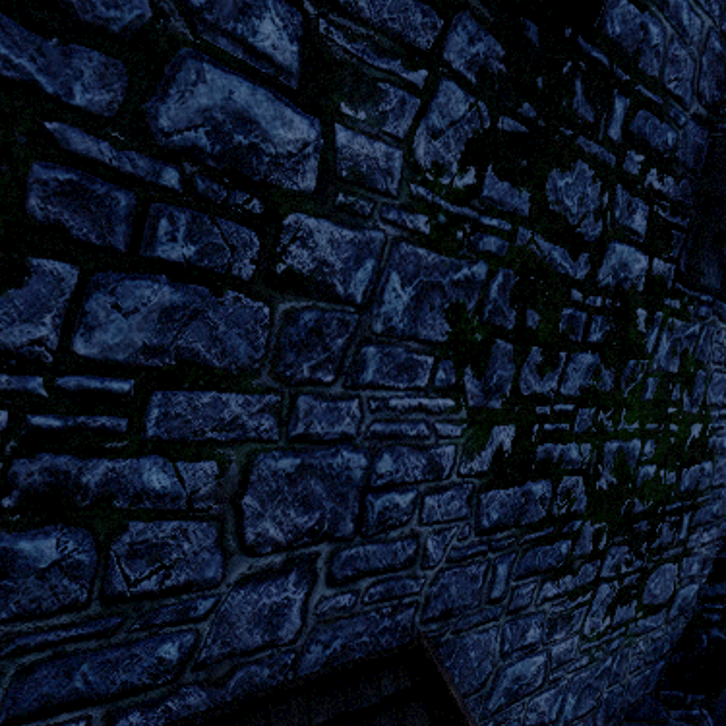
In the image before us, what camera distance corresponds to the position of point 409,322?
3.50 metres

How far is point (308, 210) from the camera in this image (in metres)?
2.87

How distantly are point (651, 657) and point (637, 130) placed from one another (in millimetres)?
6052

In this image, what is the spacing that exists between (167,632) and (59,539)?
0.78 m

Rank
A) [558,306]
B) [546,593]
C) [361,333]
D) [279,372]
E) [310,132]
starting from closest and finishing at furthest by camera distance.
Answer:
[310,132] < [279,372] < [361,333] < [558,306] < [546,593]

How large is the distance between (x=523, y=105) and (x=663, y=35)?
1.75 metres

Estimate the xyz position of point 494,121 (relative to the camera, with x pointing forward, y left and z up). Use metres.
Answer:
(3.50, -0.78, 1.43)

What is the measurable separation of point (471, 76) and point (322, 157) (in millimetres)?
1111

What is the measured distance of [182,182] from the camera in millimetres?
2455

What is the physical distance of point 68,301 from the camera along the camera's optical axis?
2322 millimetres

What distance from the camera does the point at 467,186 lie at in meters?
3.50

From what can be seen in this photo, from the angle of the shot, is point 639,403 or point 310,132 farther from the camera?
point 639,403

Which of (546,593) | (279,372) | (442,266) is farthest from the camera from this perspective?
(546,593)

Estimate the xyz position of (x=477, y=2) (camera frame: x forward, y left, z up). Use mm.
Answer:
(3165, -623, 1963)

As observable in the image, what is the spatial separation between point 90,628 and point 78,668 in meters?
0.18

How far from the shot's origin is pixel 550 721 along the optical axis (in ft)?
20.0

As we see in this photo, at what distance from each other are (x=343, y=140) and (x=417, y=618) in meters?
3.12

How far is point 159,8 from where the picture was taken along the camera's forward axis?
2203mm

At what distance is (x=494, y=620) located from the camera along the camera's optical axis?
497 centimetres

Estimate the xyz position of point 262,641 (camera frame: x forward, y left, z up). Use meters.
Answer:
(3.45, 0.52, -1.44)

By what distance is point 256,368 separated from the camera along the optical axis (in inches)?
116

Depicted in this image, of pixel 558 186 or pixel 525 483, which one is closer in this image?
pixel 558 186

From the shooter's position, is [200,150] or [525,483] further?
[525,483]
